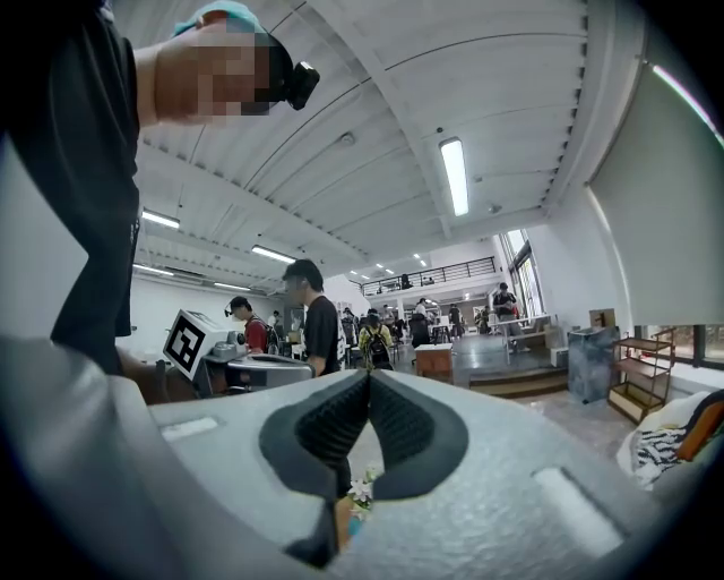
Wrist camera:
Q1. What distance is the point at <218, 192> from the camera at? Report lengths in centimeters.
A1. 153.7 cm.

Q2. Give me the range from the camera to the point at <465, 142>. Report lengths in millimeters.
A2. 1315 mm.

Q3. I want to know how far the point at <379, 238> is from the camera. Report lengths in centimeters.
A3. 341.4 cm.

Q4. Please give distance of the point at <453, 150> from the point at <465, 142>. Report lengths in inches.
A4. 19.9 in.

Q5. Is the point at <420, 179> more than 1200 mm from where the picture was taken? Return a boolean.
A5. True

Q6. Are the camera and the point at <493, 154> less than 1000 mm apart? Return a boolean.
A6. False

